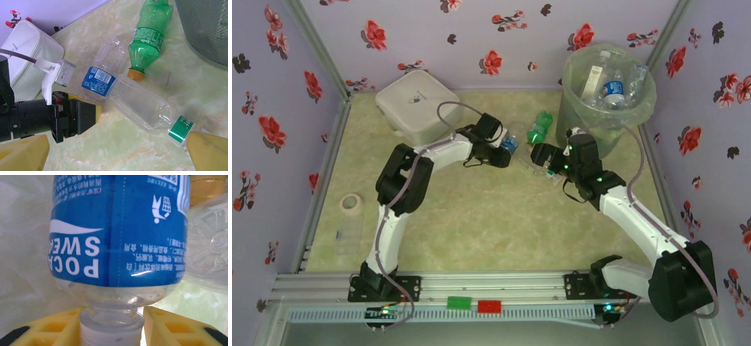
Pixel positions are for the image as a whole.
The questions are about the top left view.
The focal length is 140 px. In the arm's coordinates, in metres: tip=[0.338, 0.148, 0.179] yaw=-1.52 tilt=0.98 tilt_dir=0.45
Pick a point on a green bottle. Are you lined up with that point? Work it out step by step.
Green bottle: at (148, 33)
Going straight down, the gripper lands at: (170, 145)
Gap right in the image: about 0.007 m, after correcting for the viewing angle (in raw pixels, the point is left of the landing spot)
Gap up in the image: about 0.179 m
Image right, in the arm's axes = (cos(yaw), sin(yaw)) = (cos(-1.52), sin(-1.52)) = (0.051, -0.999)
Image up, in the arm's axes = (-sin(yaw), cos(yaw)) = (0.999, 0.051)
Move = gap right * image right + gap up * image up = 0.007 * (0.051, -0.999) + 0.179 * (0.999, 0.051) = (0.179, 0.002) m
Target = tip + move = (0.338, 0.148) + (0.179, 0.002) = (0.517, 0.150) m
Distance to move = sqrt(0.179^2 + 0.002^2) = 0.179 m
Lined up (within 0.02 m)? 0.179 >= 0.02, so no
